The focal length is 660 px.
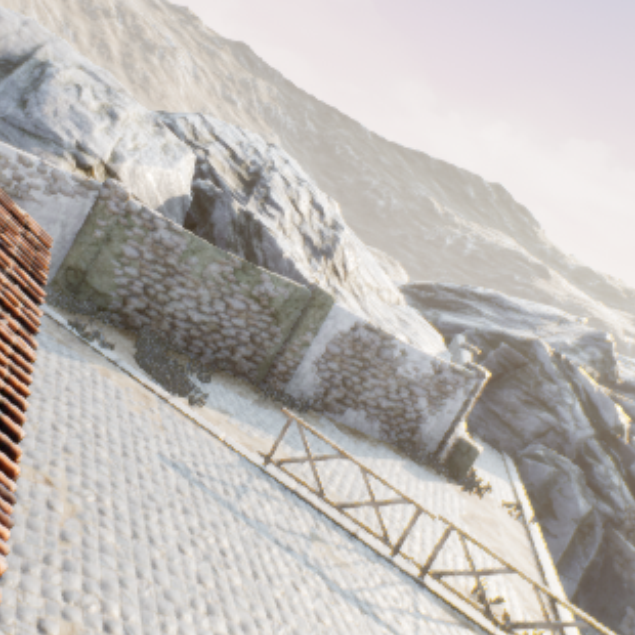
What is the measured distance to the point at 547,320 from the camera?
3862 centimetres

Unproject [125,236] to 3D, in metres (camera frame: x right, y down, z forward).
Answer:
(-4.82, -2.06, 15.81)

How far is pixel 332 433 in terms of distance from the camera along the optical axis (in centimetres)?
1864

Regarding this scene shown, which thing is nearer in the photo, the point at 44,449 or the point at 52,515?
the point at 52,515

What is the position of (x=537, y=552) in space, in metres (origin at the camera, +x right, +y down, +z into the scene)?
(5.49, 5.79, 18.96)

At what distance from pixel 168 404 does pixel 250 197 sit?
39.4 feet

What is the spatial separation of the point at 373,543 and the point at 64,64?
16053 mm

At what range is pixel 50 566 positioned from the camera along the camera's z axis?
313 inches

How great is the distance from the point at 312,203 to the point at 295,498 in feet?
55.8

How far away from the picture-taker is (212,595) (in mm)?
9352

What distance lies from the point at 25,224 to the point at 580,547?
25.0m

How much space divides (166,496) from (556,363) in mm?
23933

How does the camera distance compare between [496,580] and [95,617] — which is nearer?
[95,617]

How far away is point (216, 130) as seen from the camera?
27.4 meters

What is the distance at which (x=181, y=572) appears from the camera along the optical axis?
9.37 meters

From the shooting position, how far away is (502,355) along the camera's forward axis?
3087cm

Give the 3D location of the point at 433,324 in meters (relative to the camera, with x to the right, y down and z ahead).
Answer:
(5.68, 0.07, 34.87)

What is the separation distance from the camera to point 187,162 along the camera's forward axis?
2045cm

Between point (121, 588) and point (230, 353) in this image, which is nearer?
point (121, 588)

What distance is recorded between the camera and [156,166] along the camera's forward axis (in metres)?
18.2

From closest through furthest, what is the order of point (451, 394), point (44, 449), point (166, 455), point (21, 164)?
point (44, 449) < point (166, 455) < point (21, 164) < point (451, 394)

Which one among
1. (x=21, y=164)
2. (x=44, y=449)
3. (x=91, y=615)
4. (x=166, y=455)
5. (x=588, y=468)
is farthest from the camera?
(x=588, y=468)

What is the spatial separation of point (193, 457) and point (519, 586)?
8.29 meters
